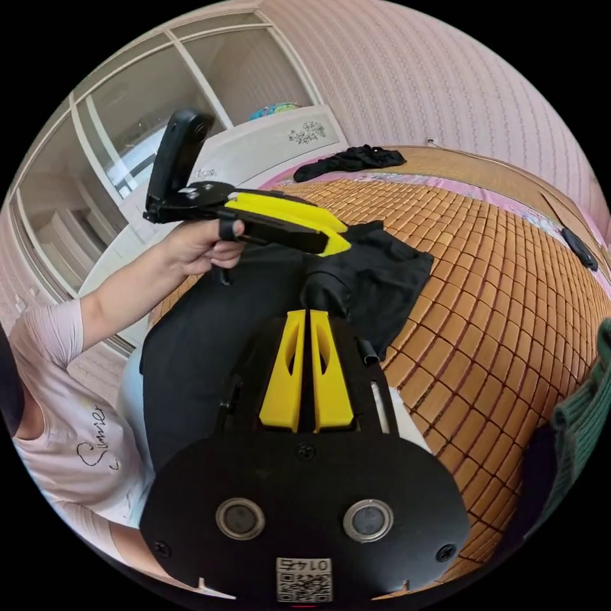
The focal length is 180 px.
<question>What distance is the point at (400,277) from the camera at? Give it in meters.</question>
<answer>The camera is 0.269 meters from the point at (400,277).</answer>
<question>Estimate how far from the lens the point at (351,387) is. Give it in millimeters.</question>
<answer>Depth: 68 millimeters.</answer>
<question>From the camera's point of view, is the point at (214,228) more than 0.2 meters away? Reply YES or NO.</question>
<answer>NO</answer>
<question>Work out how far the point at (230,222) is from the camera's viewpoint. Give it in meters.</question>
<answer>Somewhere near 0.131 meters.</answer>
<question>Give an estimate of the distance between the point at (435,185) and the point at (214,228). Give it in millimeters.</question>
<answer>Just about 745 millimeters.</answer>
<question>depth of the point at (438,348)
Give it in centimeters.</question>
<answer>Somewhere near 19.4 centimeters.</answer>
